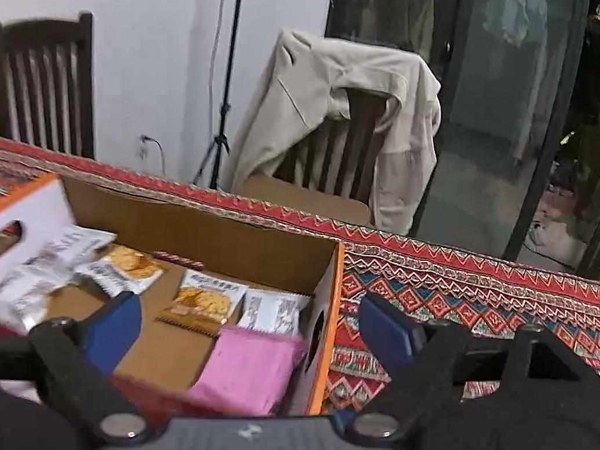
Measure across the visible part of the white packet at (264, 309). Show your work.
Physical span ~ 5.0 cm
Edge pixels: (244, 306), (299, 316)
Apparent span = sqrt((299 - 244)**2 + (316 - 306)**2) = 56 px
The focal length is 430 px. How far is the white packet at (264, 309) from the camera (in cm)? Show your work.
Depth = focal length * physical span / apparent span = 430 * 5.0 / 56 = 38.4 cm
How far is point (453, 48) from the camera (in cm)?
165.2
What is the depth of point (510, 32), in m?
1.883
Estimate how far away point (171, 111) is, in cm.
184.6
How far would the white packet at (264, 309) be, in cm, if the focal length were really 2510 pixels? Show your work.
Depth = focal length * physical span / apparent span = 2510 * 5.0 / 56 = 224.1 cm
